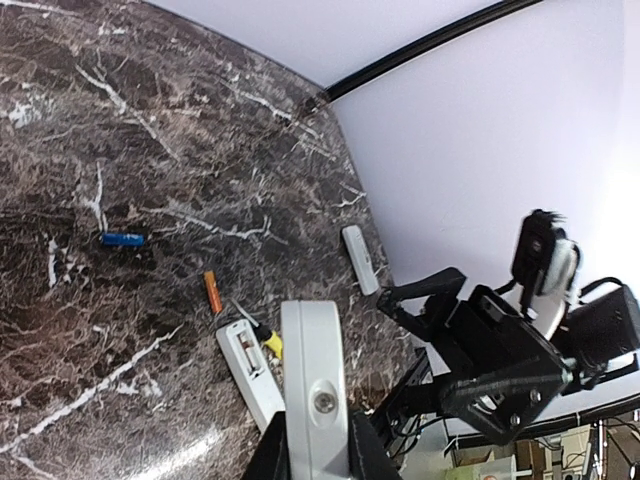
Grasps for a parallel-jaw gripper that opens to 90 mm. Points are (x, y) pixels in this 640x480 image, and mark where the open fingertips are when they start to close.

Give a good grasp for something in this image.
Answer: [[118, 225], [121, 258]]

